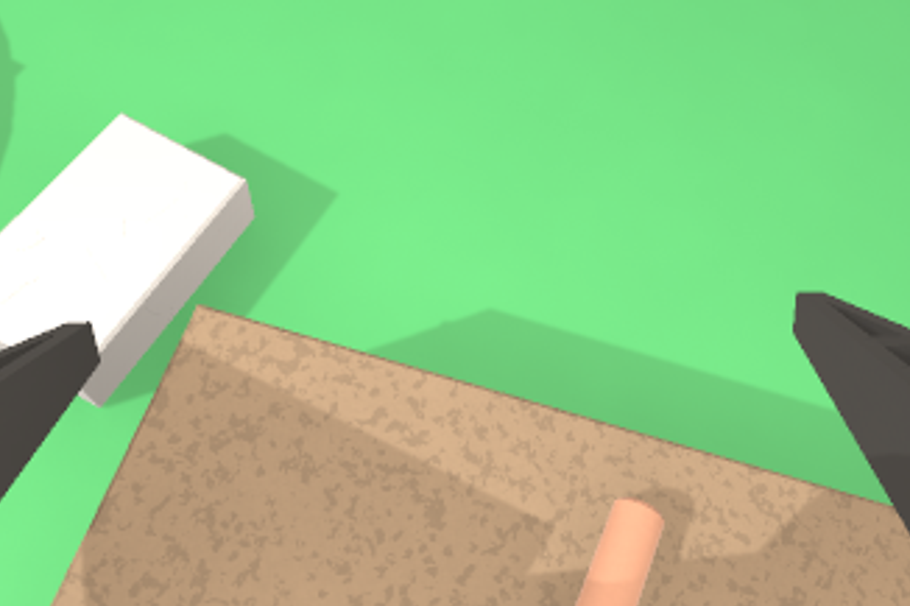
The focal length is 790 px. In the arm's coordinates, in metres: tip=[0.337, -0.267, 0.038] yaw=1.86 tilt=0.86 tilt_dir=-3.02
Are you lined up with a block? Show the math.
Block: pixel (104, 249)
Going straight down, the gripper lands at: (417, 433)
Offset right in the image ~ -0.065 m
Offset up in the image ~ 0.032 m
Image right, in the arm's axes = (cos(yaw), sin(yaw)) = (cos(1.86), sin(1.86)) = (-0.285, 0.958)
Image up, in the arm's axes = (-sin(yaw), cos(yaw)) = (-0.958, -0.285)
Move = offset right * image right + offset up * image up = -0.065 * (-0.285, 0.958) + 0.032 * (-0.958, -0.285) = (-0.012, -0.071) m
Goal = tip + move = (0.337, -0.267) + (-0.012, -0.071) = (0.325, -0.338) m
Length of the move = sqrt((-0.012)**2 + (-0.071)**2) = 0.072 m
Lined up (within 0.02 m)? 0.072 >= 0.02, so no
